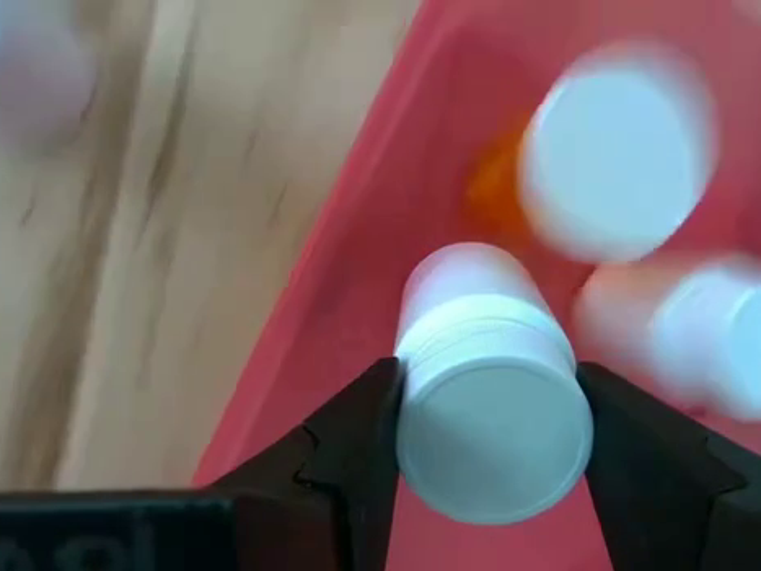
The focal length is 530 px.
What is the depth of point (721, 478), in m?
0.062
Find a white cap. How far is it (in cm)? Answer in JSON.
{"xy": [743, 325], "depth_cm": 13.3}
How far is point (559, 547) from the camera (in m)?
0.212
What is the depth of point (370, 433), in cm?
7.4
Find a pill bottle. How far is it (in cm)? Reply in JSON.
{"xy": [494, 421], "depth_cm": 9.1}
